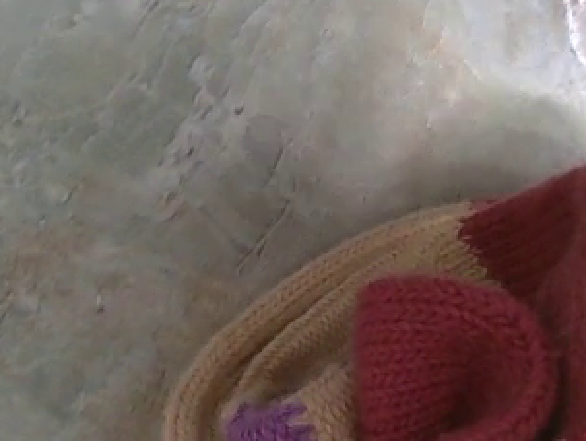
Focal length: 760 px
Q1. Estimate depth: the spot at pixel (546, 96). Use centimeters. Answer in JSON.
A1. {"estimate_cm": 14}

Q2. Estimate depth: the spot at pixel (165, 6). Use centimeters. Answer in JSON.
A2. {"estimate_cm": 10}

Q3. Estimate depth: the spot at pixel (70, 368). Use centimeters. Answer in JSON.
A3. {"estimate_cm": 10}

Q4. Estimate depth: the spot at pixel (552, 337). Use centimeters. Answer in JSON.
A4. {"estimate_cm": 10}

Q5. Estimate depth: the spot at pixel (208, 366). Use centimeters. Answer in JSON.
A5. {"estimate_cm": 10}

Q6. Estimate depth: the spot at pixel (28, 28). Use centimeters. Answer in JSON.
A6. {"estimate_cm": 9}

